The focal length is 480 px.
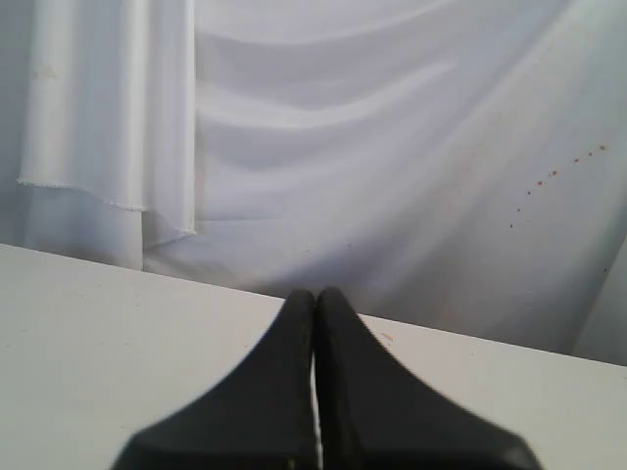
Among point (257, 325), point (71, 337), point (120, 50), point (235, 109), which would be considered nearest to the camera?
point (71, 337)

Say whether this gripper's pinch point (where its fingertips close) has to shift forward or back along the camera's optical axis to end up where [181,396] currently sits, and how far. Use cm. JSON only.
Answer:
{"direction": "forward", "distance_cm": 35.4}

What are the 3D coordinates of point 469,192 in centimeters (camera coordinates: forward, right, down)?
(82.3, 26.8, -3.5)

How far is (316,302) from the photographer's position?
4.24 inches

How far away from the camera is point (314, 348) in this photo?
0.318ft

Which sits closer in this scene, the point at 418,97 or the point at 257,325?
the point at 257,325

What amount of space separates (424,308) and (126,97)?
0.625 meters

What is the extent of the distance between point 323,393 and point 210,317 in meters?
0.563

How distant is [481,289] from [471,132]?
28.4 cm

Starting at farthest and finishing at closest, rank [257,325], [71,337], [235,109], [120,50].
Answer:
[235,109] > [120,50] > [257,325] > [71,337]

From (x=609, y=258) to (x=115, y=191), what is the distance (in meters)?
0.852

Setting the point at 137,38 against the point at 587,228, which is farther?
the point at 587,228

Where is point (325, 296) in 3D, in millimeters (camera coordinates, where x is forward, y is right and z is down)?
(113, 3, 19)

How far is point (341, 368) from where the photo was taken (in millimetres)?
79

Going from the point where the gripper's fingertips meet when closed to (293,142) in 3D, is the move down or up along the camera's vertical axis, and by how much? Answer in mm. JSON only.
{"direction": "up", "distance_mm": 153}

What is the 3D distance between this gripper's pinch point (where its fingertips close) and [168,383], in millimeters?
423

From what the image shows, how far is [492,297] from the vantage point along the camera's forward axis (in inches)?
34.46

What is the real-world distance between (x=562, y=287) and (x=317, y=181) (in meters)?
0.473

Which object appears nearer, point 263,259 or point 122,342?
point 122,342

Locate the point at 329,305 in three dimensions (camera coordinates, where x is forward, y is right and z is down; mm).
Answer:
(106, 4, 20)

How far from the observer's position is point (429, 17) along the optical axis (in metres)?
0.742

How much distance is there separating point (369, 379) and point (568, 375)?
2.246ft

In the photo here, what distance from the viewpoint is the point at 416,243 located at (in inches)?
33.55

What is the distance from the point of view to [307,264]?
874 millimetres

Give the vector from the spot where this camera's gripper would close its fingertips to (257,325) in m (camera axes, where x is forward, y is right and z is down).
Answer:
(0.511, -0.073, 0.115)

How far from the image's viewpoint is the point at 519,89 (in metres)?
0.770

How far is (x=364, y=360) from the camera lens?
82 millimetres
